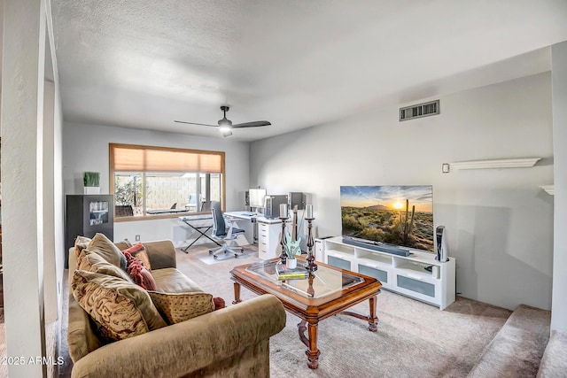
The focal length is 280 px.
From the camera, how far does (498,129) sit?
9.88ft

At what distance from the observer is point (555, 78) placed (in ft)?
7.22

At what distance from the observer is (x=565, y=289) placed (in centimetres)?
212

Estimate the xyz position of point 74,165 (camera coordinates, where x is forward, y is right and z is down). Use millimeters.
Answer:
(4832, -3592, -397)

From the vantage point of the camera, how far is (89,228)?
445cm

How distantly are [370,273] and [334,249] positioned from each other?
776 millimetres

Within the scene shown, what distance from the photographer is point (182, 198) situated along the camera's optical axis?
6.29 m

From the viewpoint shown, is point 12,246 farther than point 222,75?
No

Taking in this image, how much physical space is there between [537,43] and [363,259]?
275 cm

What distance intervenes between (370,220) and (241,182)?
3.77m

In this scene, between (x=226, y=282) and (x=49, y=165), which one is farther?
(x=226, y=282)

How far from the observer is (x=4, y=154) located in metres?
1.20

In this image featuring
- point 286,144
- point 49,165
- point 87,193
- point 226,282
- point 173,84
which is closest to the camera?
point 49,165

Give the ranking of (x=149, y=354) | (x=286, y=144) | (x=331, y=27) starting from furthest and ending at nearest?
(x=286, y=144) → (x=331, y=27) → (x=149, y=354)

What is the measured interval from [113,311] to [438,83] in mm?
3446

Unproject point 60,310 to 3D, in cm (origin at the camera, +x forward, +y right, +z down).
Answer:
(281, -223, 121)

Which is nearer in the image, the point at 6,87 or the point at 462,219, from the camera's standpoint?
the point at 6,87

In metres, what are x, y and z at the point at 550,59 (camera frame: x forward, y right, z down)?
(2.46, 2.34, -1.13)

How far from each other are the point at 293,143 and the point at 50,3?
166 inches

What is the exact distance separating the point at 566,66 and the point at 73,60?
158 inches

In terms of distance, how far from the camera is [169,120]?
4.68 m

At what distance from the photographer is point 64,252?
431cm

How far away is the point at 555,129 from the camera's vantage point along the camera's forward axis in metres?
2.17
